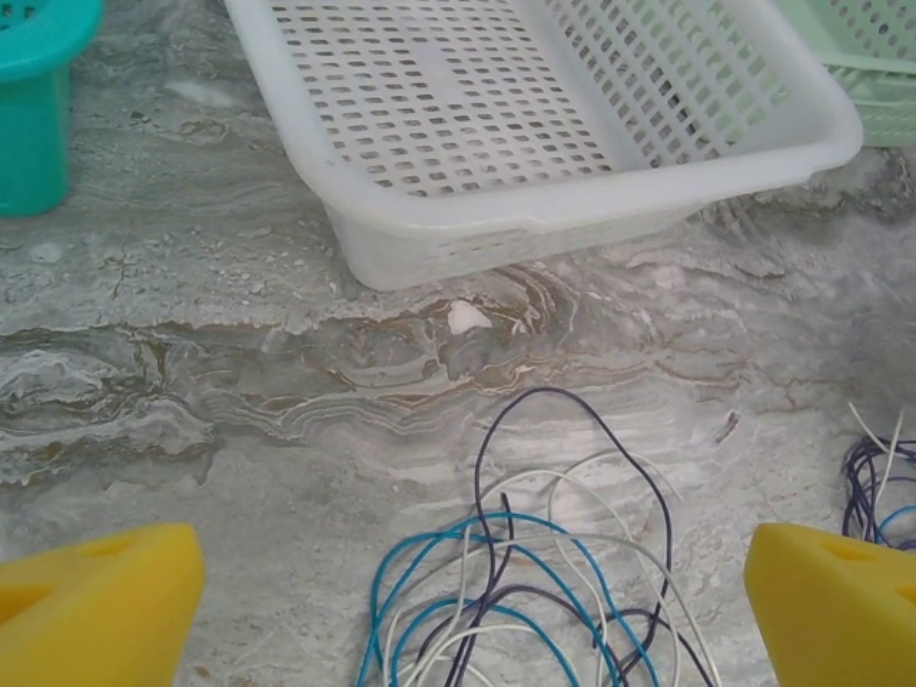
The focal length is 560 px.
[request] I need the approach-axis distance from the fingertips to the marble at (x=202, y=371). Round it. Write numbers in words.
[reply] thirteen centimetres
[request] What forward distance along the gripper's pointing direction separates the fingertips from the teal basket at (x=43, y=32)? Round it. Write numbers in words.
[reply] ten centimetres
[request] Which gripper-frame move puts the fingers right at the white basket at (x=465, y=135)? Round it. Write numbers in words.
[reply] zero centimetres left / four centimetres up / twenty-seven centimetres forward
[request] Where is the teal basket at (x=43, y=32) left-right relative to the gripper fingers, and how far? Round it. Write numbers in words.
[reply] eleven centimetres left
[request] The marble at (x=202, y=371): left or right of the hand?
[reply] left
